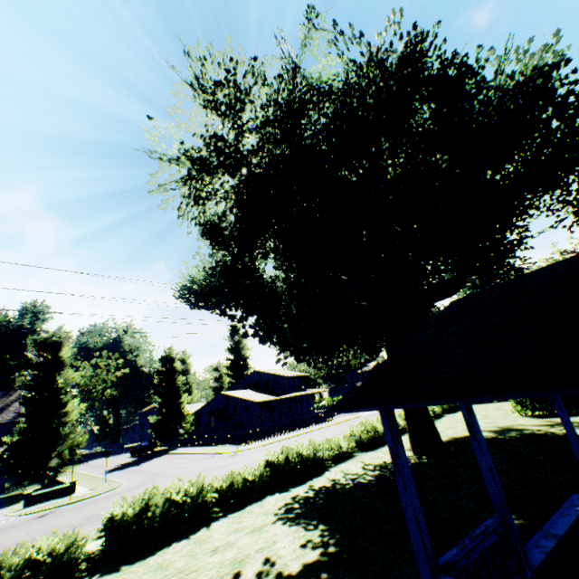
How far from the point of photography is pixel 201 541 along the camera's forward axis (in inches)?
379

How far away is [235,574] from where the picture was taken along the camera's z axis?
733cm

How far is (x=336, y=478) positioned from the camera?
45.7 ft

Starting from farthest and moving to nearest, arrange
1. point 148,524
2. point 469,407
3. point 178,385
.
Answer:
point 178,385
point 148,524
point 469,407

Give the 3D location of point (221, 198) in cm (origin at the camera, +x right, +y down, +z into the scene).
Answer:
(-283, -377, 1200)

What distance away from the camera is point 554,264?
7027 millimetres

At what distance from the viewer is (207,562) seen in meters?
8.20

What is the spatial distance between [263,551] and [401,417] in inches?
733

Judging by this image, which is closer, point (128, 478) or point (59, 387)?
point (128, 478)

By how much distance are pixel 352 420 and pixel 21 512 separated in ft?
106

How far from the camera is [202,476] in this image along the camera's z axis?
781 inches

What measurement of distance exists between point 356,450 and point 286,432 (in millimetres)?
20770

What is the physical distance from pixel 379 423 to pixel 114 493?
18850 millimetres

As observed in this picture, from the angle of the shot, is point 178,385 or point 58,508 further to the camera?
point 178,385

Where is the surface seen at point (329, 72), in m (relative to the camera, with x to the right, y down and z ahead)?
(2.27, -12.24, 16.36)

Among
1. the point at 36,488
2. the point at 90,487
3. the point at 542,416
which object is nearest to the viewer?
the point at 542,416

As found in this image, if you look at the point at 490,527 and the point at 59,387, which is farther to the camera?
the point at 59,387

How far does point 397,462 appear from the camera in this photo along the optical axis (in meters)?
4.71

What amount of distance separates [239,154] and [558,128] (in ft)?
53.3

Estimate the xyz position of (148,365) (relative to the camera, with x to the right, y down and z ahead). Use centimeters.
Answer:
(-3563, 1936, 7331)

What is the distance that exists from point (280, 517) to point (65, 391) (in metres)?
30.4

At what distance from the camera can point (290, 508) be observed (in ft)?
36.3

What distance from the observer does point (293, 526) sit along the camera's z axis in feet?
31.3
